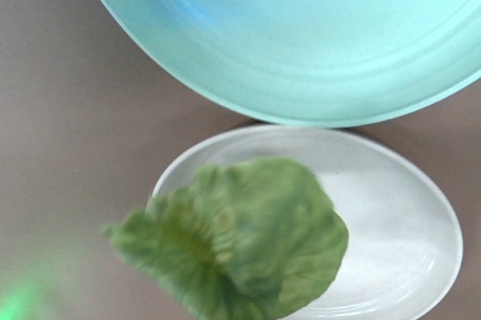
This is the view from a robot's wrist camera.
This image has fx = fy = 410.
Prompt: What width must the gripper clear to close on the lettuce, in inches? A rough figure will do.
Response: Close to 3 inches.

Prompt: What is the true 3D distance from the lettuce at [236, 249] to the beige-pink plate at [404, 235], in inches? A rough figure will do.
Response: I'd say 6 inches.

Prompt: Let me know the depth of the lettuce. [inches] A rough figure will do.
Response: Close to 6 inches.

